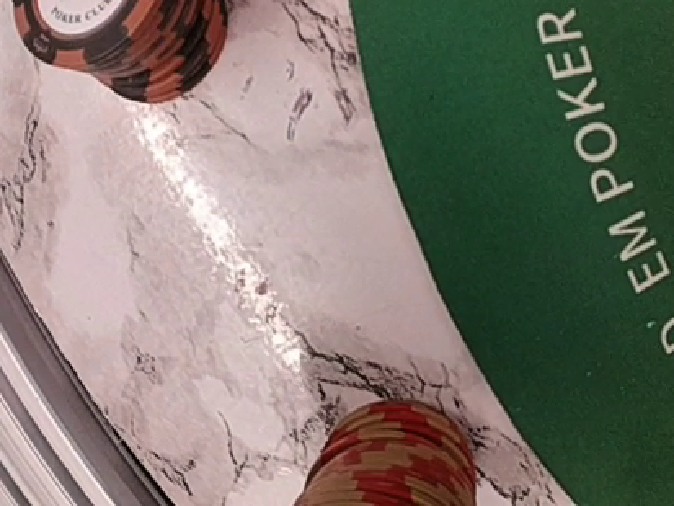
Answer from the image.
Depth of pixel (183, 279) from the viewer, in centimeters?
I'd say 14.4 centimeters.
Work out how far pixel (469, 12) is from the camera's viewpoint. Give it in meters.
Looks like 0.122 meters.
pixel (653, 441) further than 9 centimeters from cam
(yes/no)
Yes
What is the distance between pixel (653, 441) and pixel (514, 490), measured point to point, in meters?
I get 0.040 meters.
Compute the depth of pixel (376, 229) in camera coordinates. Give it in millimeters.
About 134 millimeters.
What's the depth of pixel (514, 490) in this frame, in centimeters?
Around 13.8 centimeters.
